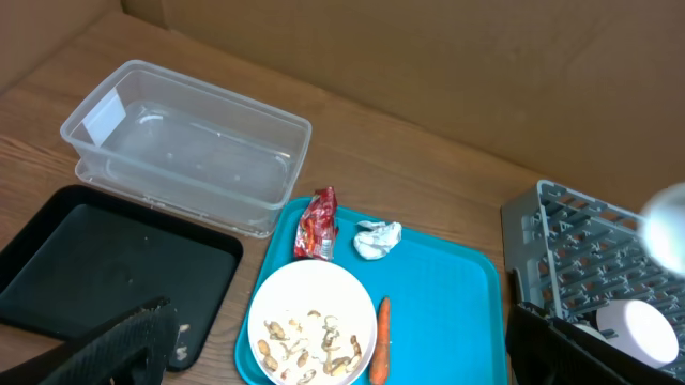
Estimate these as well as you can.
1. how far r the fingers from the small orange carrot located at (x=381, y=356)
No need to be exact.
44 centimetres.
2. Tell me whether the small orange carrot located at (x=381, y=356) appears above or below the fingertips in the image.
Below.
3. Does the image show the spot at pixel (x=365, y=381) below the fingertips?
Yes.
